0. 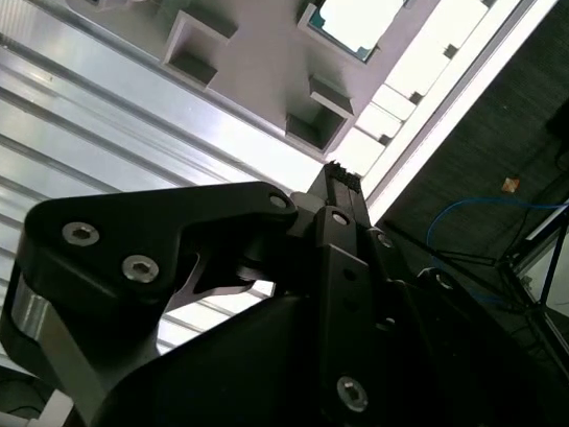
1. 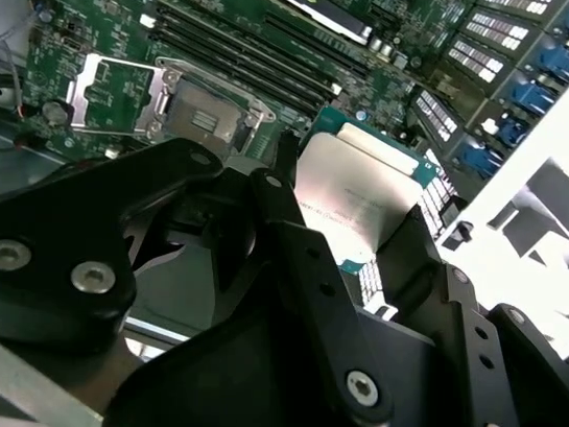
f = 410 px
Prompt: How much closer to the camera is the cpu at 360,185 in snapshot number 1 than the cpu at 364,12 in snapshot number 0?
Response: 12.0 centimeters.

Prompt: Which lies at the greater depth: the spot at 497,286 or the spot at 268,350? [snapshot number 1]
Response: The spot at 497,286.

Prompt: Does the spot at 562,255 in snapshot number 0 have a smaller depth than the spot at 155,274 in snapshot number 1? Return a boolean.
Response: False

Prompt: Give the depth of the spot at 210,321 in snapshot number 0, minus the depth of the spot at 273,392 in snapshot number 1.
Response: 37.3 centimeters.

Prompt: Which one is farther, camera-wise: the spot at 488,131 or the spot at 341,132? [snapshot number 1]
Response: The spot at 488,131.

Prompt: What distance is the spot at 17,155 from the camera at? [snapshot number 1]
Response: 35.3 centimeters.

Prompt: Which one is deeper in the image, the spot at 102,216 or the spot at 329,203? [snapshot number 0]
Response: The spot at 329,203.

